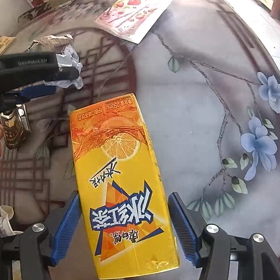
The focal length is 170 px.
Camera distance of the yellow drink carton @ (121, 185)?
It's 10.9 cm away.
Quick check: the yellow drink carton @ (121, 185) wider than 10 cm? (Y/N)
N
